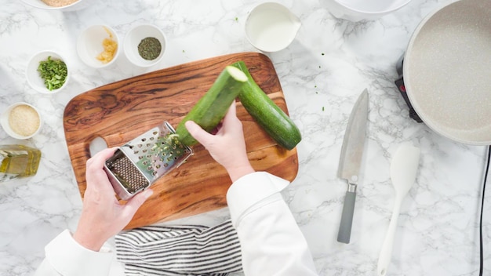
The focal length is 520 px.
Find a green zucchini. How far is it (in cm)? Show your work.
Pixel: (267, 112)
Edge pixels: (232, 64), (294, 147)
Apparent size = √((294 − 232)² + (147 − 64)²) = 104 px
Actual size ≈ 20.4 cm
Distance = focal length × actual size ÷ apparent size = 520 × 20.4 ÷ 104 = 102.0 cm
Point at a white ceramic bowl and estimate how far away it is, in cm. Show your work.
Pixel: (37, 75)
Edge pixels: (40, 92), (46, 51)
Apparent size = √((46 − 40)² + (92 − 51)²) = 41 px
Actual size ≈ 8.4 cm
Distance = focal length × actual size ÷ apparent size = 520 × 8.4 ÷ 41 = 106.5 cm
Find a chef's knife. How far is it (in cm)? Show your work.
Pixel: (353, 161)
Edge pixels: (343, 242), (365, 88)
Apparent size = √((365 − 343)² + (242 − 88)²) = 156 px
Actual size ≈ 33.2 cm
Distance = focal length × actual size ÷ apparent size = 520 × 33.2 ÷ 156 = 110.7 cm
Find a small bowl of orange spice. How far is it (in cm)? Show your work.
Pixel: (98, 46)
Edge pixels: (94, 67), (102, 25)
Apparent size = √((102 − 94)² + (67 − 25)²) = 43 px
Actual size ≈ 9.0 cm
Distance = focal length × actual size ÷ apparent size = 520 × 9.0 ÷ 43 = 108.8 cm
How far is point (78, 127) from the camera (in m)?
1.08
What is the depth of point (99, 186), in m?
0.96
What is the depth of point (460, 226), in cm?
114.5
